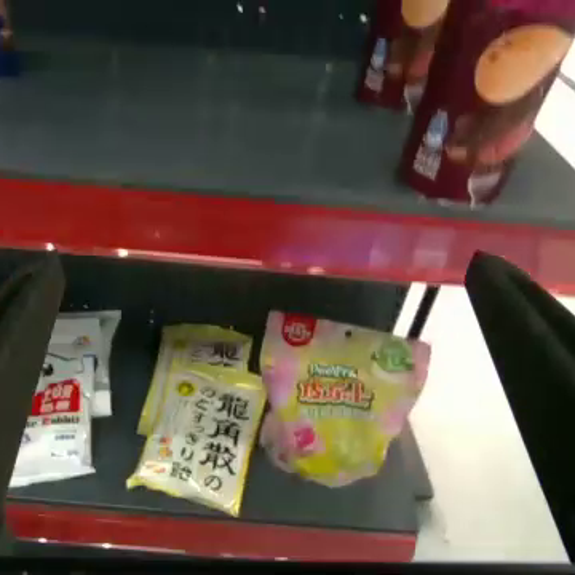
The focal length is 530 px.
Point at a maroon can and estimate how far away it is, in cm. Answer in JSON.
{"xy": [505, 39], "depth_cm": 25.2}
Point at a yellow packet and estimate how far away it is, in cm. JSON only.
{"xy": [200, 444], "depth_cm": 64.1}
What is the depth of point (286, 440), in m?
0.620
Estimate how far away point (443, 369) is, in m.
1.438
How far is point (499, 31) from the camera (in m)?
0.252
